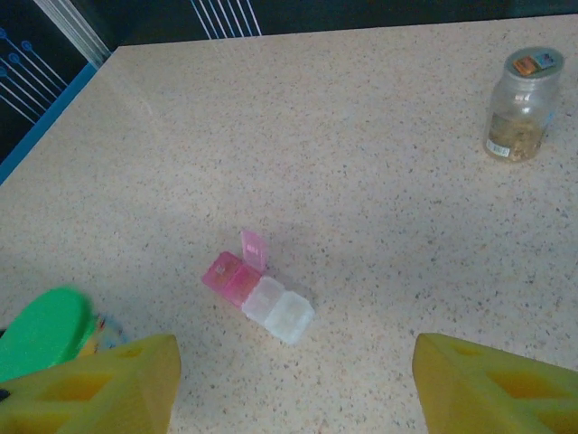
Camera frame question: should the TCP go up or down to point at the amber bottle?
Up.
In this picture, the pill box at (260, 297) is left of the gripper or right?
Left.
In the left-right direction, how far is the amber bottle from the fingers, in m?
Right by 0.183m.
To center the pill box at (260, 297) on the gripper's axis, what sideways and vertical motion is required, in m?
Left by 0.029m / down by 0.133m.
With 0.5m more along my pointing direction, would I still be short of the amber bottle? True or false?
False.
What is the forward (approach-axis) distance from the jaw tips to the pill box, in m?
0.190m.
